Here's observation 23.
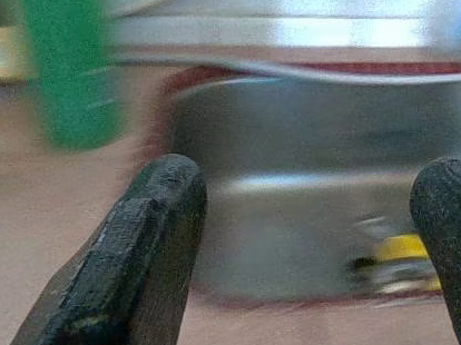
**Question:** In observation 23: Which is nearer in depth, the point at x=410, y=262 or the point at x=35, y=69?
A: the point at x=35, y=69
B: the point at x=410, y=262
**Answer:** A

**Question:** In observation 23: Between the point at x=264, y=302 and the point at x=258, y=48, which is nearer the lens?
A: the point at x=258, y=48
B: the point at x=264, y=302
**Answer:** B

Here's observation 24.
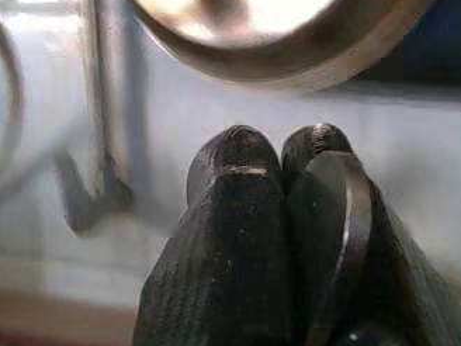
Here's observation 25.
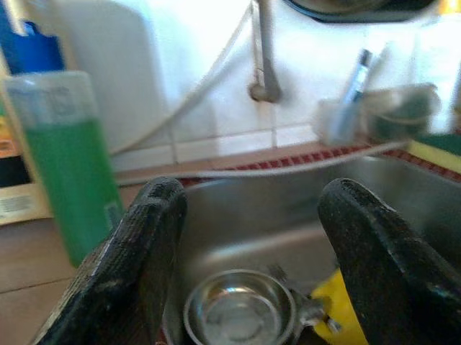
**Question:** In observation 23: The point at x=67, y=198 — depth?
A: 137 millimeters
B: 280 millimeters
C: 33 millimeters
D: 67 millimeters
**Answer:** B

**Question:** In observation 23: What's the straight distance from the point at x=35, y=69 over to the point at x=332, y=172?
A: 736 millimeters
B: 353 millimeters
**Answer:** B

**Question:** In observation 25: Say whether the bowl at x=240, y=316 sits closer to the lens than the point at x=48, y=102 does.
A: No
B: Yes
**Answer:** A

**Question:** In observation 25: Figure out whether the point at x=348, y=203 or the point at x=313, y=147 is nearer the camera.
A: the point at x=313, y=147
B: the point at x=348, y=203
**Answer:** B

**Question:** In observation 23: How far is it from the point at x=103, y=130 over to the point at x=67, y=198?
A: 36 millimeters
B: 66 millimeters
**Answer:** B

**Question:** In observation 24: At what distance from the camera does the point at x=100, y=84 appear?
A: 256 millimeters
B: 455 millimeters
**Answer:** B

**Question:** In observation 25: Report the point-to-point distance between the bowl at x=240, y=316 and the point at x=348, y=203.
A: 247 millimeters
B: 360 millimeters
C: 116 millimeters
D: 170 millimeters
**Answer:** B

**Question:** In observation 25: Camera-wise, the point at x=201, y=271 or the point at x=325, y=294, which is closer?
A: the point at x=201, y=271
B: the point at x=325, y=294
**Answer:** B

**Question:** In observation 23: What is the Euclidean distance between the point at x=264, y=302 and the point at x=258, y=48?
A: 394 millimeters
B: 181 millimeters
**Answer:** A

